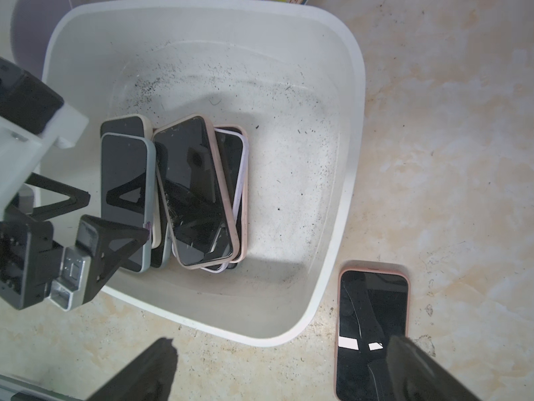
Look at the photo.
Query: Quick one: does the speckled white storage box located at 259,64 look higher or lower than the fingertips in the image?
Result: higher
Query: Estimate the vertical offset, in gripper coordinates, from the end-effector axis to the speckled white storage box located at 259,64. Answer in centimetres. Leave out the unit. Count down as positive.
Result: -11.3
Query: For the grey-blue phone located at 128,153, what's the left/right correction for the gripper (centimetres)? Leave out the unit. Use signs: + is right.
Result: -17.7
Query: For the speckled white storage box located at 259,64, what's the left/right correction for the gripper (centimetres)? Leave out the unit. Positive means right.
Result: -3.1
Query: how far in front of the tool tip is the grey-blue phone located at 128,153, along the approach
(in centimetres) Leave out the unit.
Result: 18.9
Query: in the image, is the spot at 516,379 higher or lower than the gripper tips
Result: lower
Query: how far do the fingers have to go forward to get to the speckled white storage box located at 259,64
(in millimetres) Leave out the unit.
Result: 246
